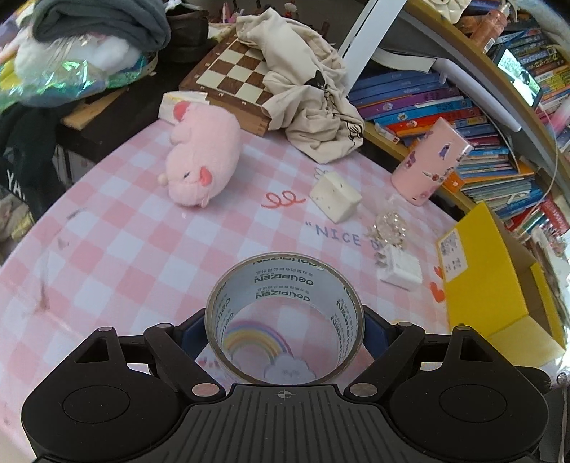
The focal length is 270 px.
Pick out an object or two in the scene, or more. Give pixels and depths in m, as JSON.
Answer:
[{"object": "checked tablecloth", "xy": [115, 250], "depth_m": 0.194}]

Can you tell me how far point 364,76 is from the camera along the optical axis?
0.48 meters

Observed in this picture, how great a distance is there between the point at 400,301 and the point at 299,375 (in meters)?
0.16

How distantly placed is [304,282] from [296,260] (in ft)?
0.05

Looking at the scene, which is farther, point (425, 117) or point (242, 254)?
point (425, 117)

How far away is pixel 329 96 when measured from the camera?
1.296 feet

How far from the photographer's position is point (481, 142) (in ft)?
1.58

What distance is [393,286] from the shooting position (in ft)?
1.00

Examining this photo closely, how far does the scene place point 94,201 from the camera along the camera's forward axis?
0.688 ft

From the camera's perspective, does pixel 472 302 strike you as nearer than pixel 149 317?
No

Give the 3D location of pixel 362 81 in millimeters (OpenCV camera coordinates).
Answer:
(160, -317, 487)

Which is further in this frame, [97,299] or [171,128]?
[171,128]

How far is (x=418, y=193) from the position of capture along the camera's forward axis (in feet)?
1.48

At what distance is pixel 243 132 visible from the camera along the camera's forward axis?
0.38 metres

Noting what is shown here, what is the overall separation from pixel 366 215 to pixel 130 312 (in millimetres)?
318

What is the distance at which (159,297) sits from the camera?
7.40 inches

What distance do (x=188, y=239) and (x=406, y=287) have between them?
253 mm

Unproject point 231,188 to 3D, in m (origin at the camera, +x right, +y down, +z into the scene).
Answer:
(-0.059, -0.048, 0.294)
